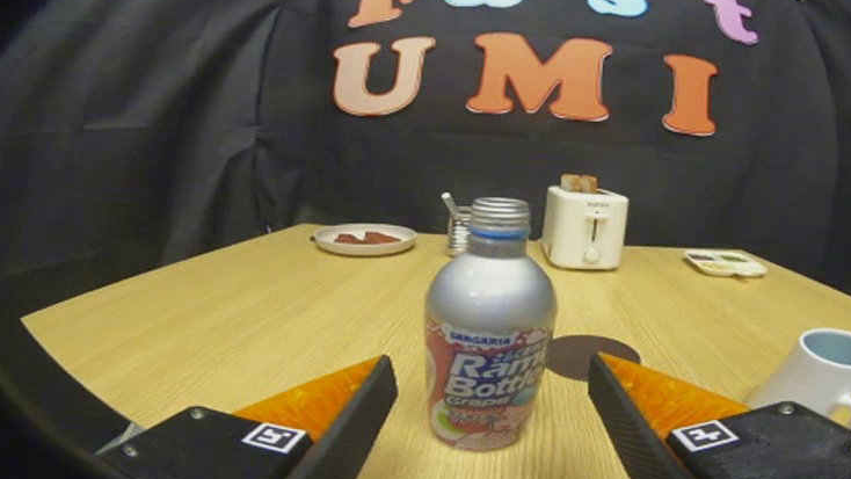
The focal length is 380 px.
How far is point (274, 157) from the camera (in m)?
0.881
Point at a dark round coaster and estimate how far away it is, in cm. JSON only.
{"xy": [574, 354], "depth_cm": 31.4}
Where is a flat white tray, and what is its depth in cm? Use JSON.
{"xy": [724, 262], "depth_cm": 59.9}
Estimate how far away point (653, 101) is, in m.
0.720
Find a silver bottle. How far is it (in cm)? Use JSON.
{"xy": [489, 327], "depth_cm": 16.3}
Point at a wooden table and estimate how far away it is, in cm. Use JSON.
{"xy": [253, 319], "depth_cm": 34.3}
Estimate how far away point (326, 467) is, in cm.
7.4
